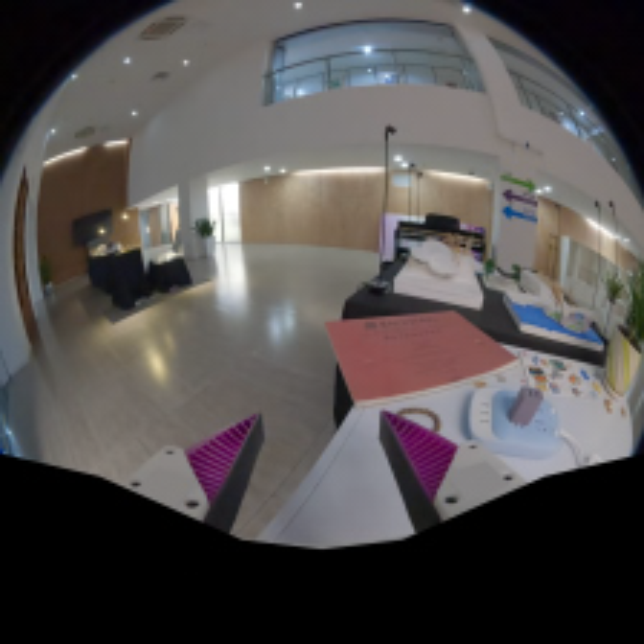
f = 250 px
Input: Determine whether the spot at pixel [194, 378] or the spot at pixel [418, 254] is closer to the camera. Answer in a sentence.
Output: It's the spot at pixel [418, 254].
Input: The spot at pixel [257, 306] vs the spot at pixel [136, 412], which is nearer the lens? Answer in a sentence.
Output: I'd say the spot at pixel [136, 412].
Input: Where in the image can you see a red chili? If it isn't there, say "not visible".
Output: not visible
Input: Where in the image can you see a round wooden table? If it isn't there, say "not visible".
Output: not visible
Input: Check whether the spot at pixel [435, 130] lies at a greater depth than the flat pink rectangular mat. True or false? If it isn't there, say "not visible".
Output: true
